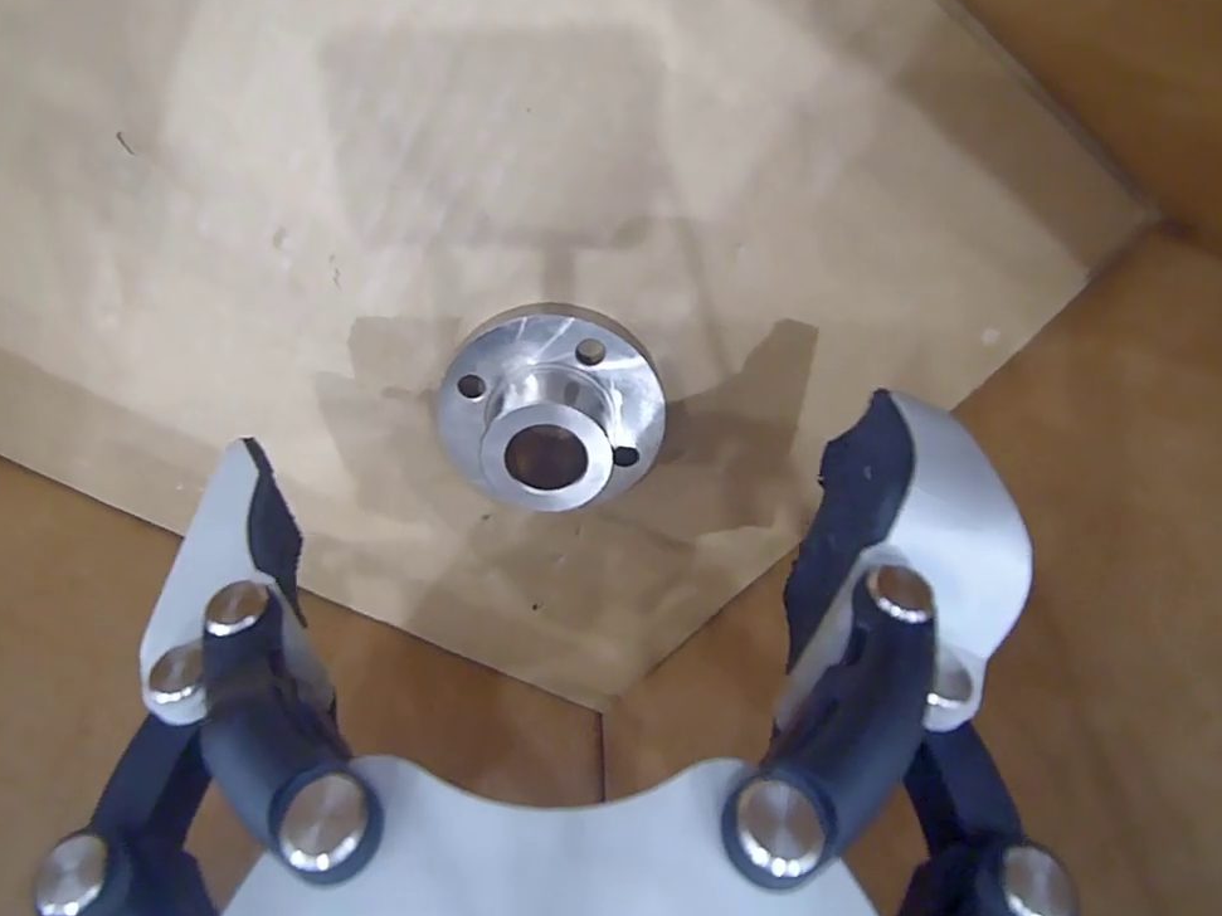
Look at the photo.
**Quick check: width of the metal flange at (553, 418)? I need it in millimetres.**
About 56 millimetres, judging by the image.

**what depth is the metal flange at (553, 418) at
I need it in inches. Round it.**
Around 5 inches.

